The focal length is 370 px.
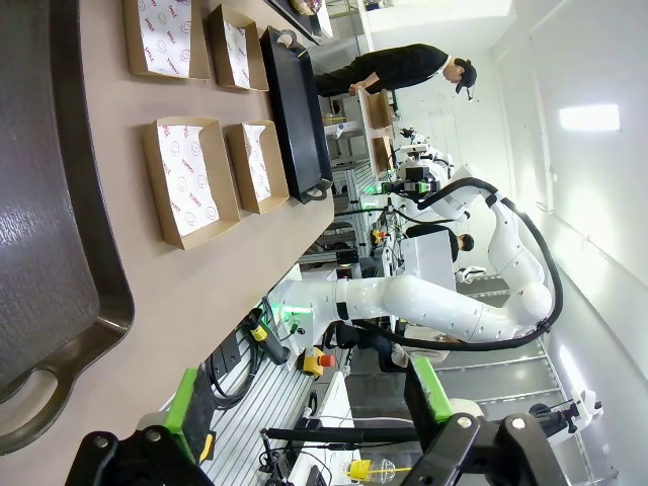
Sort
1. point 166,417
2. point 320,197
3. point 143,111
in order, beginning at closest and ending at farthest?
1. point 166,417
2. point 143,111
3. point 320,197

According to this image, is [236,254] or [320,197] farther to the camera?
[320,197]

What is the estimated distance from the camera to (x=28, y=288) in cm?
21.7

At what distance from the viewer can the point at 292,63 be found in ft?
2.773

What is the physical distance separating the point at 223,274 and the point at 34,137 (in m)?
0.317

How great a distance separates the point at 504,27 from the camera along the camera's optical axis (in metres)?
3.458

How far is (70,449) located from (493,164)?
5.083 m

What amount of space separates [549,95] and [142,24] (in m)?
3.981

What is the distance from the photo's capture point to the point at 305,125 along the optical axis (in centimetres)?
90.1

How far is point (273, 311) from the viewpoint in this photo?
94.2 cm

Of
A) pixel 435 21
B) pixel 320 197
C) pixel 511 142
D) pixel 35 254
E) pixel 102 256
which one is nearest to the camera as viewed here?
pixel 35 254

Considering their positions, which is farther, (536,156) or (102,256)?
(536,156)

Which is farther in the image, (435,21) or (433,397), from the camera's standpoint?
(435,21)

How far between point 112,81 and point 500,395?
14.280ft

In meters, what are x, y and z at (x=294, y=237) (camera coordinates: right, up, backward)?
(-0.051, 0.026, -0.772)

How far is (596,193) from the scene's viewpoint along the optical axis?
8.253ft

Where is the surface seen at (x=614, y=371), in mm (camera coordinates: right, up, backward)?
(2522, -1032, -2271)

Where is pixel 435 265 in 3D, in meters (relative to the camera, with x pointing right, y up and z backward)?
(0.862, -0.116, -2.594)

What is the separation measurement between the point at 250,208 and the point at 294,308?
18.70 inches

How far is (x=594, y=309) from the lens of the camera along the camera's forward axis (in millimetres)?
2704

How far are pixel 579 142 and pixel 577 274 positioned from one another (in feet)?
4.262

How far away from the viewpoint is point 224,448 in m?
0.653

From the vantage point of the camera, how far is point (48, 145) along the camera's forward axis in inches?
9.38
